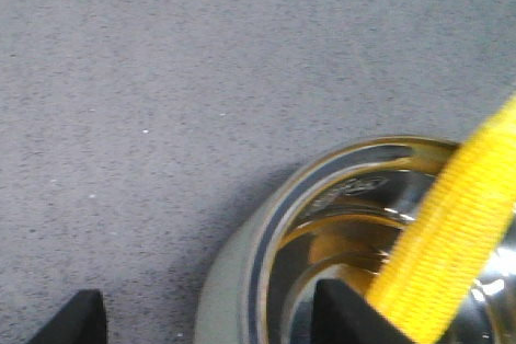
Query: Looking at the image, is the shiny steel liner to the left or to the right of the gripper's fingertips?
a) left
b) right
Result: b
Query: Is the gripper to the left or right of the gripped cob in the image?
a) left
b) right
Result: a
